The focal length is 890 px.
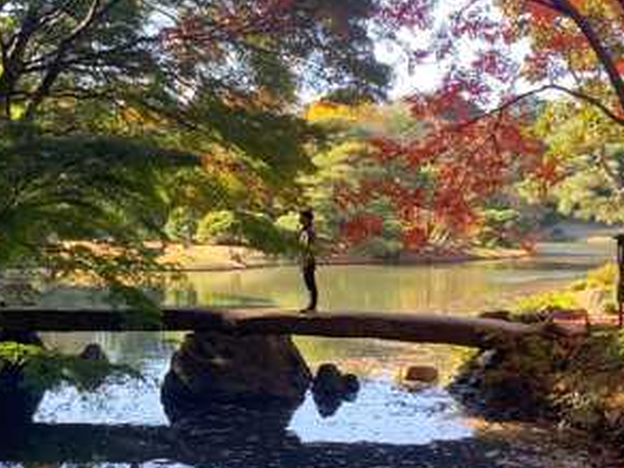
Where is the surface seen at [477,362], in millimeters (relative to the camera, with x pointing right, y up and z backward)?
(2350, -1829, -12865)

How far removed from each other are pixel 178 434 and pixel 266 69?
4714mm

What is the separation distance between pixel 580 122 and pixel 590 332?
353 centimetres

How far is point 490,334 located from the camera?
11.8 m

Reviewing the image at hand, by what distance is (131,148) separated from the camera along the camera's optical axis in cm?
805

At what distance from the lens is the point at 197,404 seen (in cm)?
1227

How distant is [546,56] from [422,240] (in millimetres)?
2892

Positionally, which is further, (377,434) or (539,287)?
(539,287)

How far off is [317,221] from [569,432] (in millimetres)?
19490

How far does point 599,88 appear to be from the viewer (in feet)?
39.6

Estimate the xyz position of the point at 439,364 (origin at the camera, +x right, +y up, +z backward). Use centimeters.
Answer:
(212, -219, -1510)

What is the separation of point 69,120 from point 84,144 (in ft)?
14.2

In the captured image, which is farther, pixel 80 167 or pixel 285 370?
pixel 285 370

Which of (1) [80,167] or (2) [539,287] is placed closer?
(1) [80,167]

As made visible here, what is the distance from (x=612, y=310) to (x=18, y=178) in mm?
9822

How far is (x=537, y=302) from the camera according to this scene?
1727 centimetres

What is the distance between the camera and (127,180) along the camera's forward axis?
838 cm

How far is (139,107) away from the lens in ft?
37.7

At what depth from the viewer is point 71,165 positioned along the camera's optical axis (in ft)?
26.9

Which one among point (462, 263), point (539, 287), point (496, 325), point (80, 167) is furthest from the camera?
point (462, 263)

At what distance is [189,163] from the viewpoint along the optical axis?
8398 mm

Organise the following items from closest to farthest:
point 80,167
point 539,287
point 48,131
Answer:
point 80,167, point 48,131, point 539,287

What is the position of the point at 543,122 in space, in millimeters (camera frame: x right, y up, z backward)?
(2993, 1437, -11819)
